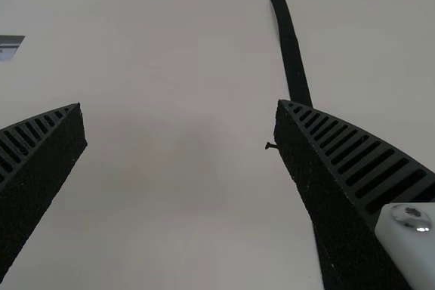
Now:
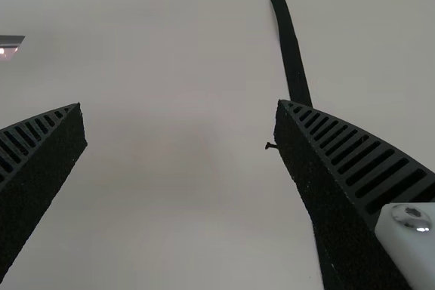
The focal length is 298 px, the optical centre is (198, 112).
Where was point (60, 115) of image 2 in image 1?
on the gripper
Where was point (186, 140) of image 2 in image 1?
[186, 141]
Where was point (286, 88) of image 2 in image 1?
[286, 88]
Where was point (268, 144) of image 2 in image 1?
[268, 144]
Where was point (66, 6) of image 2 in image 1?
[66, 6]
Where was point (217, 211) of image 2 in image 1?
[217, 212]
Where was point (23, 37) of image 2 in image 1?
[22, 37]
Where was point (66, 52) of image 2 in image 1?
[65, 52]
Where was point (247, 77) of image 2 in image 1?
[247, 77]
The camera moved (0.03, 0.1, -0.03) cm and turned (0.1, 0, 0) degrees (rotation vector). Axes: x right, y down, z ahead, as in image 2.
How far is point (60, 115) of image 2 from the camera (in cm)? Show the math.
In image 1: it moves with the camera, so can't triangulate
Depth ≈ 11.0 cm
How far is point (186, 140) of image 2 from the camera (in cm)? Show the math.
In image 1: (186, 141)
Lens distortion: small
Without the rotation = (186, 141) rotated by (-0.1, 0, 0) degrees = (186, 142)
Parallax in y = 142 − 140 = 2 px, too small to triangulate
Depth ≈ 31.9 cm
